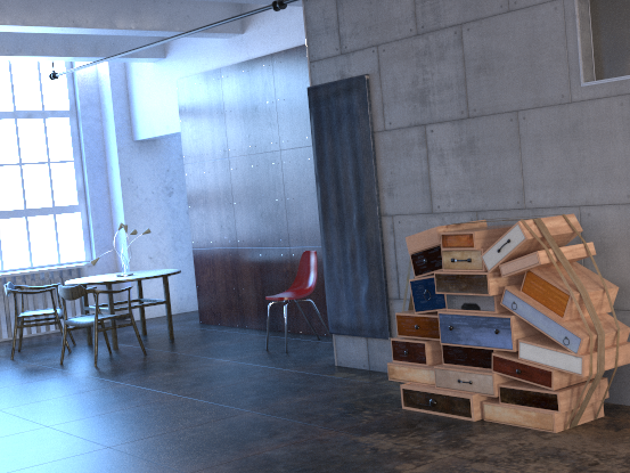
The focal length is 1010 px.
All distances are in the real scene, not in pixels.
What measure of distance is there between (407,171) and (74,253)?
7681mm

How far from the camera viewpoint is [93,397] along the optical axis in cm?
890

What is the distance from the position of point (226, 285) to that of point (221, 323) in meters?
0.52

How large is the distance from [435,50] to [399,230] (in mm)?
1509

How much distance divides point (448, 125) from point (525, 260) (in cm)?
189

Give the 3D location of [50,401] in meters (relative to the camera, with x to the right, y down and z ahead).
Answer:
(-2.22, 1.40, 8.91)

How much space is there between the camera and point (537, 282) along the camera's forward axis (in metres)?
6.10

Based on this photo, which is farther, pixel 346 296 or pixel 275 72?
pixel 275 72

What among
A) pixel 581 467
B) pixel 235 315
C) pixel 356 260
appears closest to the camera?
pixel 581 467

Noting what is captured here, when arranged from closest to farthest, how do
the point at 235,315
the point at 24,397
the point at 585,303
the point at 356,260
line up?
the point at 585,303
the point at 356,260
the point at 24,397
the point at 235,315

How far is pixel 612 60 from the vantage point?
253 inches

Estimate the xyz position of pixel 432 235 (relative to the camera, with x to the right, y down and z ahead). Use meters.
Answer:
(0.80, -0.01, 6.82)

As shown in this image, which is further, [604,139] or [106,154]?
[106,154]

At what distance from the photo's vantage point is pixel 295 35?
433 inches

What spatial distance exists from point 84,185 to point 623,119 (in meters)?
9.85

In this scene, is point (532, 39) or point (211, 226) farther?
point (211, 226)

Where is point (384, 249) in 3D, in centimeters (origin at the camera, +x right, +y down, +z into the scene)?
(58, 10, 842)

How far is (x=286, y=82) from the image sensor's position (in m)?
11.2

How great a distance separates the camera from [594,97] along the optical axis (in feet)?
21.1

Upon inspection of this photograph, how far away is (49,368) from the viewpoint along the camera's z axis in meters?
10.8

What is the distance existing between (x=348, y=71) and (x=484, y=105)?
1.68m

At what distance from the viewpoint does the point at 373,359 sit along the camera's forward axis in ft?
28.6

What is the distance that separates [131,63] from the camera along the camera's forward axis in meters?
14.3
